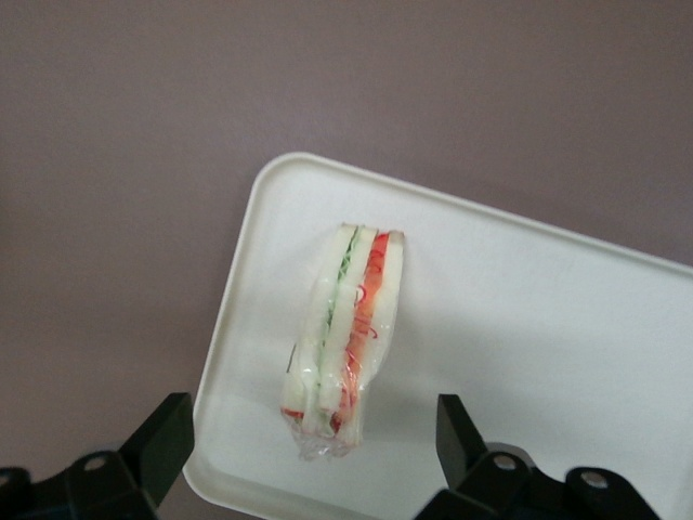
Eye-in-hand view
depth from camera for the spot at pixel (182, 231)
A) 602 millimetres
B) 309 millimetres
B) 309 millimetres
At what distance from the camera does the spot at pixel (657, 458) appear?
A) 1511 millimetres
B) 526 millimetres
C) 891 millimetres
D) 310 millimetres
D) 310 millimetres
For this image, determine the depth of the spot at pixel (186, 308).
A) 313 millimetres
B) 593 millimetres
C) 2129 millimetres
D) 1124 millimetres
A) 313 millimetres
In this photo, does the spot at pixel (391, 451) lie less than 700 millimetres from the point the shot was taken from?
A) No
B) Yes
B) Yes
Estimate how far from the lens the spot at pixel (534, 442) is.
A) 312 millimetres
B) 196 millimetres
A) 312 millimetres
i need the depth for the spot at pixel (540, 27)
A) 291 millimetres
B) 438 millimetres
A) 291 millimetres
